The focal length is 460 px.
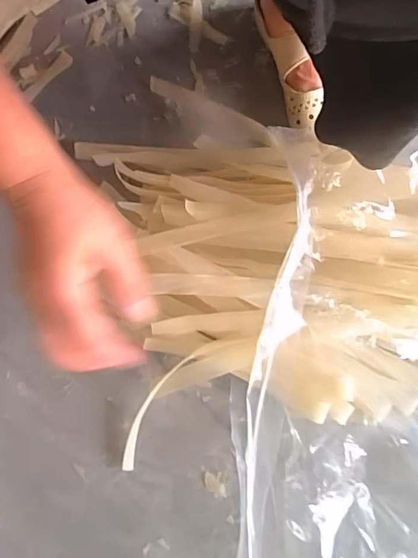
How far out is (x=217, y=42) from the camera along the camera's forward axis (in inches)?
20.36

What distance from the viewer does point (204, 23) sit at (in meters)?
0.52

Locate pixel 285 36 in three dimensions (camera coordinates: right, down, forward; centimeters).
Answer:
(7.5, -23.8, 41.2)

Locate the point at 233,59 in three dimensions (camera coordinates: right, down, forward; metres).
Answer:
(0.029, -0.263, 0.511)

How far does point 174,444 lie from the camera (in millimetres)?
420

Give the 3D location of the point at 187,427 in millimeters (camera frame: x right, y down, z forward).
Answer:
(-18, 125, 422)

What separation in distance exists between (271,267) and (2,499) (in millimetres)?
302

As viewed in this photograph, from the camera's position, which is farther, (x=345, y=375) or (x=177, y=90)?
(x=177, y=90)

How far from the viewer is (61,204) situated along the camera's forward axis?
299 mm

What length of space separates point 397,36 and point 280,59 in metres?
0.27

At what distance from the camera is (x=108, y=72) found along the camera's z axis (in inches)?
28.59

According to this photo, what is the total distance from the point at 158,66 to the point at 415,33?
398mm

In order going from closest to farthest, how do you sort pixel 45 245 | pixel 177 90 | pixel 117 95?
pixel 45 245
pixel 177 90
pixel 117 95

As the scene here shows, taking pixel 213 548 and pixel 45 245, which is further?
pixel 213 548

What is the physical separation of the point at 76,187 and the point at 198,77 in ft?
0.92

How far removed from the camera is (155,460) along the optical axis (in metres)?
0.42

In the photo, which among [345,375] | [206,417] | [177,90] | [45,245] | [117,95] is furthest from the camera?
[117,95]

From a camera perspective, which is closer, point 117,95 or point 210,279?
point 210,279

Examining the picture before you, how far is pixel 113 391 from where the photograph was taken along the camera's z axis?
436 mm

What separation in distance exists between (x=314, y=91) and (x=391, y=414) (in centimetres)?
30.2

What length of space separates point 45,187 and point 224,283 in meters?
0.16

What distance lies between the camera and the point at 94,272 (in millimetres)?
311

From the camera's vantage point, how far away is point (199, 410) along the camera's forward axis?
0.42 m
